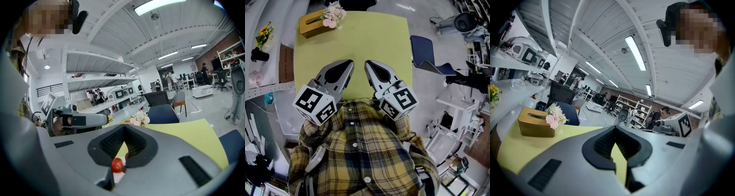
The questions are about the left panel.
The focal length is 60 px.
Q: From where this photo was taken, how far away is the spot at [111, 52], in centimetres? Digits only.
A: 184.5
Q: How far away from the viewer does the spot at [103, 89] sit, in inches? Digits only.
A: 157.4
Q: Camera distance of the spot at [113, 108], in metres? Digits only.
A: 2.365
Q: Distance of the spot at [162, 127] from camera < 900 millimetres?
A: yes
